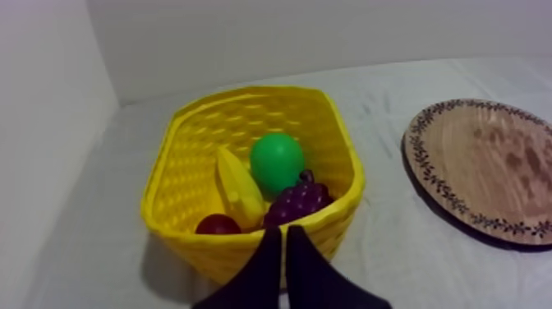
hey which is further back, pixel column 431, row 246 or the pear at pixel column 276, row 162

The farther one is the pear at pixel column 276, row 162.

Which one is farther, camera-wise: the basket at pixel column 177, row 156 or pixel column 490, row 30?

Pixel column 490, row 30, I'd say.

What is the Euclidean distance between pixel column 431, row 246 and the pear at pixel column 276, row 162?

Best guess: 19.7 cm.

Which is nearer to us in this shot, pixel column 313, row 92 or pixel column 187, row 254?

That's pixel column 187, row 254.

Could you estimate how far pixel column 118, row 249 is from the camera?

It's 35.6 cm away.

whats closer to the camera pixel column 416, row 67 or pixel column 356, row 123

Pixel column 356, row 123, by the look of it.

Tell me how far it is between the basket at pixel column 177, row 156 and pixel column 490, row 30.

Just about 77.6 cm.

